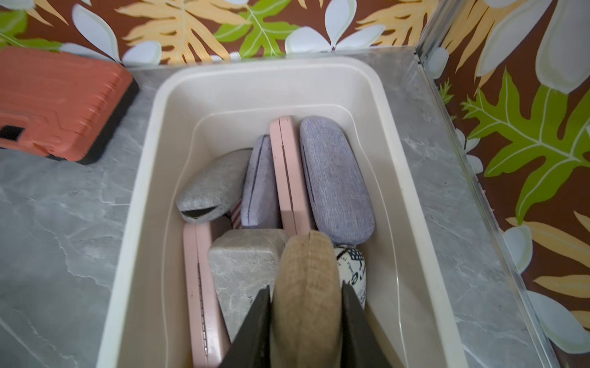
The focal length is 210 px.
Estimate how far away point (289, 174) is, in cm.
23.2
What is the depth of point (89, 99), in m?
0.361
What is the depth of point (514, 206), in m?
0.345
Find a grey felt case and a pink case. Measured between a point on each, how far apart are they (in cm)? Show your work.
Grey felt case: at (336, 189), depth ≈ 20.9 cm
Pink case: at (293, 202), depth ≈ 22.0 cm
Gap across the image ≈ 4.5 cm
Depth gap = 22.0 − 20.9 = 1.1 cm
Total distance = √(gap across the image² + depth gap²) = √(4.5² + 1.1²) = 4.6 cm
